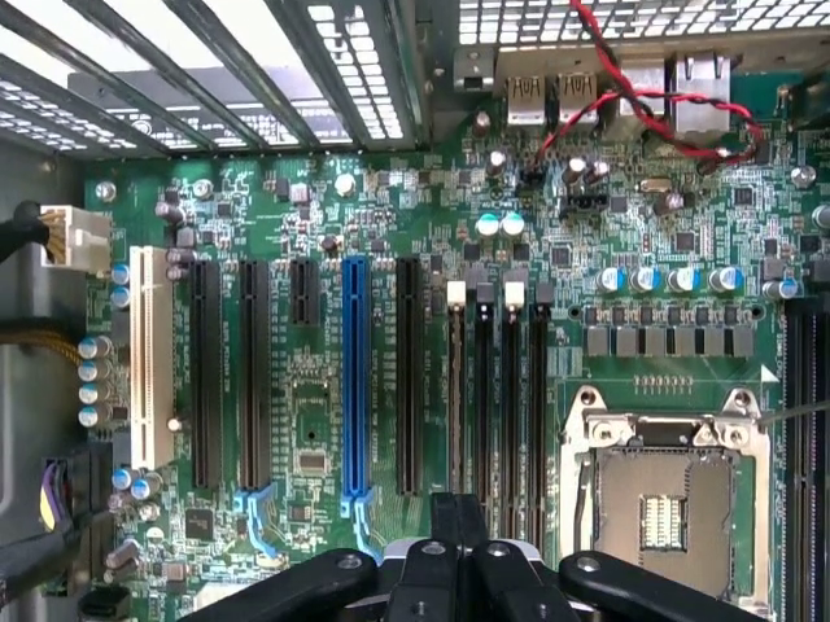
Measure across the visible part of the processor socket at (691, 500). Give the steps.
Real span: about 7.8 cm
Opposite edges: (559, 498), (769, 502)
Span in the image = sqrt((769 - 559)^2 + (502 - 498)^2) = 210 px
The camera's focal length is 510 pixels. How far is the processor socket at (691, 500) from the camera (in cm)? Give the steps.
Depth = focal length * real span / span in the image = 510 * 7.8 / 210 = 18.9 cm
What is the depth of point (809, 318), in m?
0.182
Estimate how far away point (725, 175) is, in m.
0.189
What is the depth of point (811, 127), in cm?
18.5
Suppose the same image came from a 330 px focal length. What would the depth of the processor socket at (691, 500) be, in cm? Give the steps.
Depth = focal length * real span / span in the image = 330 * 7.8 / 210 = 12.3 cm
